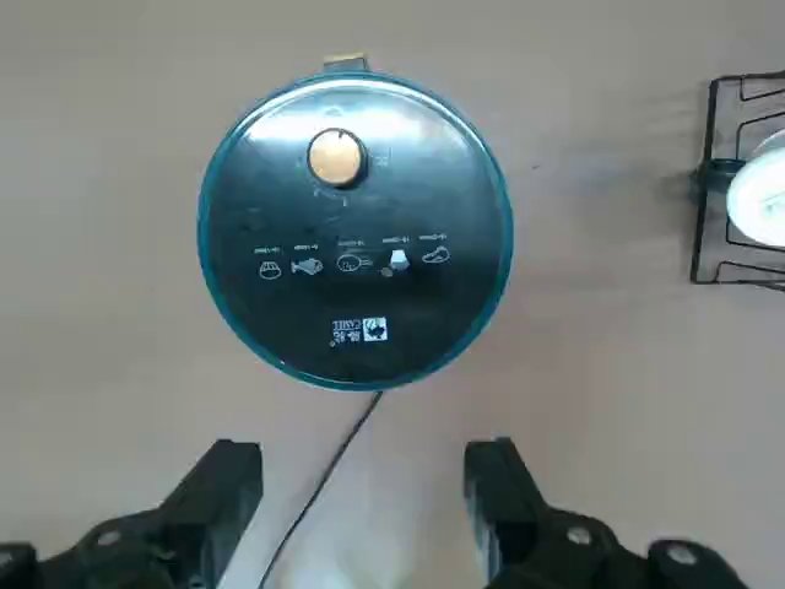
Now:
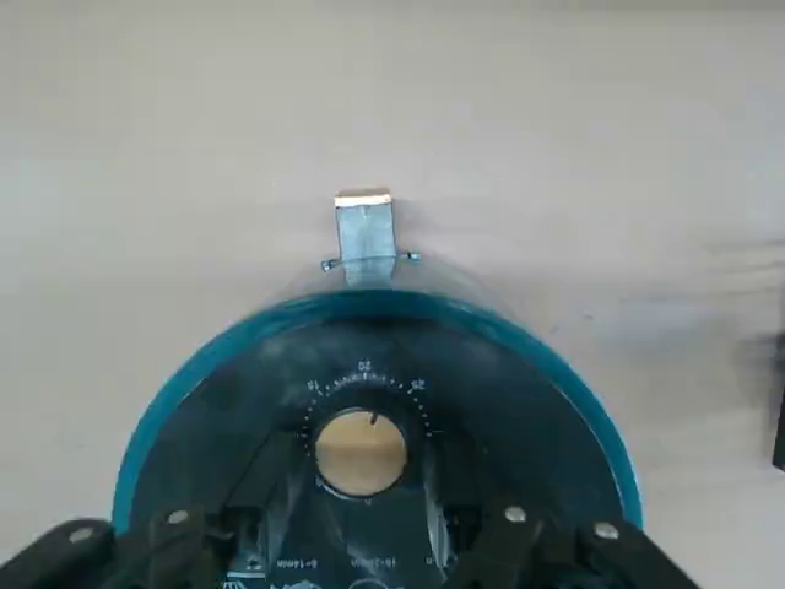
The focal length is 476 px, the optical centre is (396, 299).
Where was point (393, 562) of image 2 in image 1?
[361, 243]
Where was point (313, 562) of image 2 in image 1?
[315, 246]
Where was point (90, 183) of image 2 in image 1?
[139, 81]
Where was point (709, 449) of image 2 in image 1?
[638, 271]
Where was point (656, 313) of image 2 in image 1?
[591, 160]
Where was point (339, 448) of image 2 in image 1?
[323, 152]
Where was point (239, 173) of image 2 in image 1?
[254, 65]
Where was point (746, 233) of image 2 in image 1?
[662, 88]
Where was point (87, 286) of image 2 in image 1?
[144, 165]
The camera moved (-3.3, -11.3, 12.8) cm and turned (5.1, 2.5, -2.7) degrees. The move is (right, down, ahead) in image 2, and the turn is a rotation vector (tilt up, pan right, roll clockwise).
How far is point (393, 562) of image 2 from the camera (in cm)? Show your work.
Match in image 1: (361, 243)
Lens distortion: small
Without the rotation = (361, 243) rotated by (-5.1, -2.5, 2.7) degrees = (342, 283)
Disparity in y = 283 - 562 = -279 px
Pixels from centre = 283 - 299 = -16 px
Depth = (focal length * move down - pixels from centre * move ahead) / disparity = (476 * (-11.3) - (-16) * 12.8) / (-279) = (-5378.8 - (-204.8)) / (-279) = -5174 / (-279) = 18.5 cm
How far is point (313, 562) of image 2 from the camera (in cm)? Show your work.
Match in image 1: (315, 246)
Lens distortion: small
Without the rotation = (315, 246) rotated by (-5.1, -2.5, 2.7) degrees = (296, 284)
Disparity in y = 284 - 562 = -278 px
Pixels from centre = 284 - 299 = -15 px
Depth = (focal length * move down - pixels from centre * move ahead) / disparity = (476 * (-11.3) - (-15) * 12.8) / (-278) = (-5378.8 - (-192)) / (-278) = -5186.8 / (-278) = 18.7 cm
